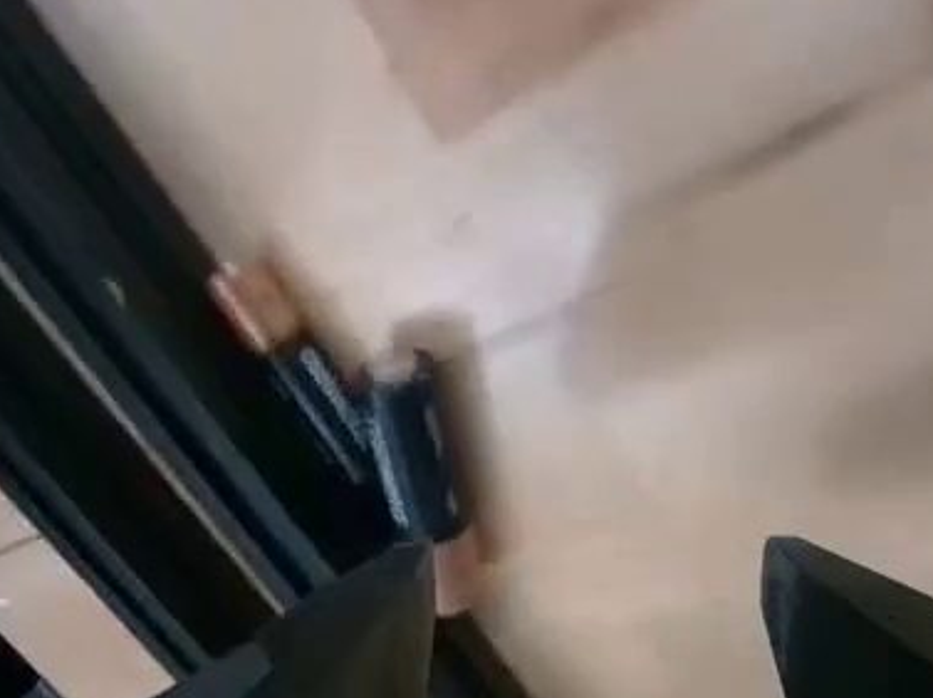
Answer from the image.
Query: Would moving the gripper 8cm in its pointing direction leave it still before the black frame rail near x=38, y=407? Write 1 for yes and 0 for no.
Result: 0
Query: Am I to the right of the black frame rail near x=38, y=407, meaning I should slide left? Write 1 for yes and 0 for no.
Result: 1
